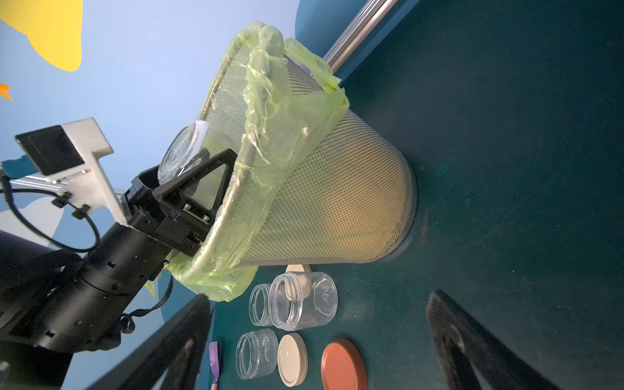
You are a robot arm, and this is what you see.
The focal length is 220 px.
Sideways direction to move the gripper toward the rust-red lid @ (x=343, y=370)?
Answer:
Right.
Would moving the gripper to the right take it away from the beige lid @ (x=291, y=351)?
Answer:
Yes.
